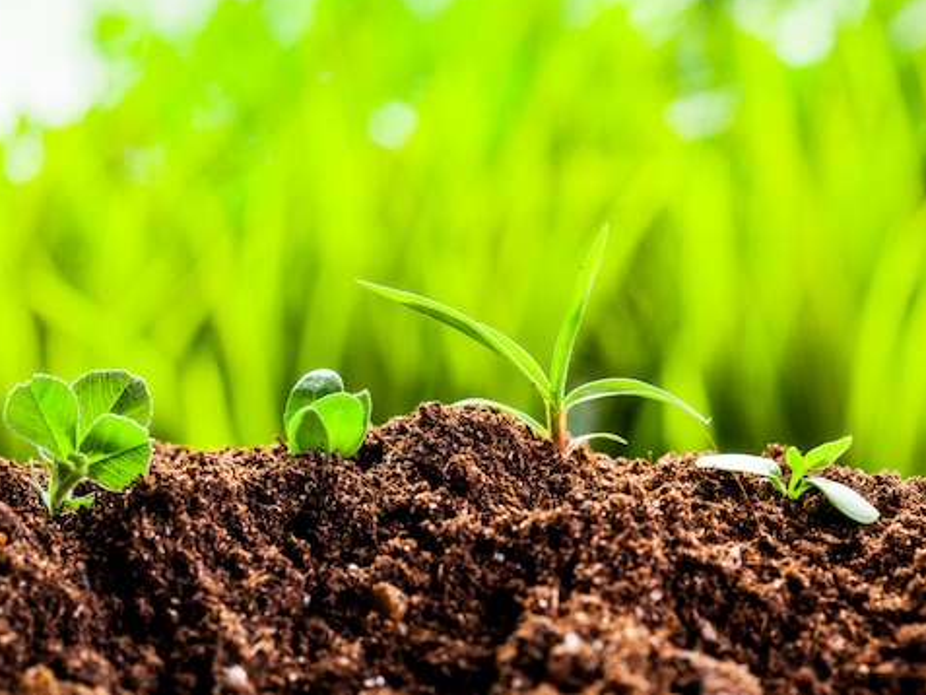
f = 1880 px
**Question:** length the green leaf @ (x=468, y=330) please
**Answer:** ~3.7 centimeters

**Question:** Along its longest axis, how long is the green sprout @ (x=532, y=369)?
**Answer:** ~6.5 centimeters

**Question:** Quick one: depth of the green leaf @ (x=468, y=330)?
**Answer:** ~32.1 centimeters

